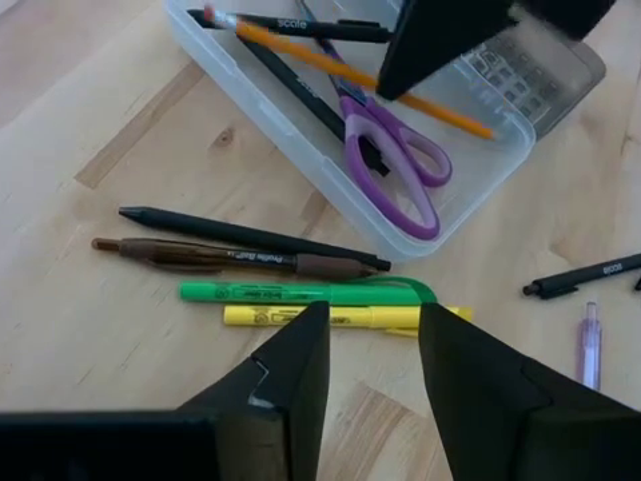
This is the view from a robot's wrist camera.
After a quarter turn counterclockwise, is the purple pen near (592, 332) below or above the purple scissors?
above
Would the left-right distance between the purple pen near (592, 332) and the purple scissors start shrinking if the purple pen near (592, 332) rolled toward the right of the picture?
no
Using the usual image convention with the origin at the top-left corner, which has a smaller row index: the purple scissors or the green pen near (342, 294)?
the purple scissors
